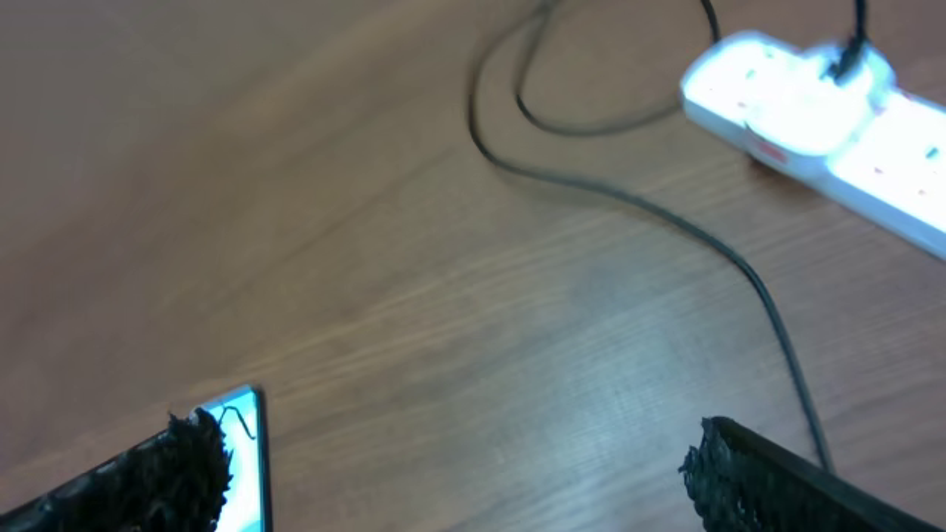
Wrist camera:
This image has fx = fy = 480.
Relative to where the hand is now, is the phone @ (238, 408) left or right? Return JSON. Answer: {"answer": "left"}
how far in front of the tool tip is the phone @ (238, 408), along the approach
(in cm) Return JSON. Answer: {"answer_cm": 23.8}
